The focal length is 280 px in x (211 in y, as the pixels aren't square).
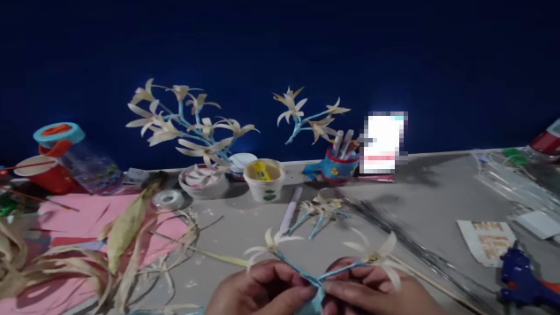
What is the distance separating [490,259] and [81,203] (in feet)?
2.382

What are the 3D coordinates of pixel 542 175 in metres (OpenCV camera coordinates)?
(0.528, 0.052, 0.572)

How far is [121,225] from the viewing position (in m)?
0.443

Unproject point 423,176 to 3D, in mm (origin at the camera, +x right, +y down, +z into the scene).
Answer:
(298, 54, 585)

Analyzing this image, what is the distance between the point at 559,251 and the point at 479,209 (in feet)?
0.419

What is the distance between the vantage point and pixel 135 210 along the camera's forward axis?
1.566 ft

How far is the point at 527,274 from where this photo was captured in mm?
385

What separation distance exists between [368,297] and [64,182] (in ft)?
2.009

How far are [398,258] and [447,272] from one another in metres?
0.071

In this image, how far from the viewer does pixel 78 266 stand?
0.389 metres

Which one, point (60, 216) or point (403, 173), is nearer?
point (60, 216)

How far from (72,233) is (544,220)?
81.9cm

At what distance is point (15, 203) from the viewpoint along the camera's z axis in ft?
1.677

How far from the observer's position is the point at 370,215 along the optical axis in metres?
0.497

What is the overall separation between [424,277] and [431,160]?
0.342 metres

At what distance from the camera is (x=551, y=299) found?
36.0 cm

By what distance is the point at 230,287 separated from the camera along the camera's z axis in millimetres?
214

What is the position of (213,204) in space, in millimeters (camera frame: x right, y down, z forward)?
(-129, 122, 524)

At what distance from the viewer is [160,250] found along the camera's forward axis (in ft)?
1.420
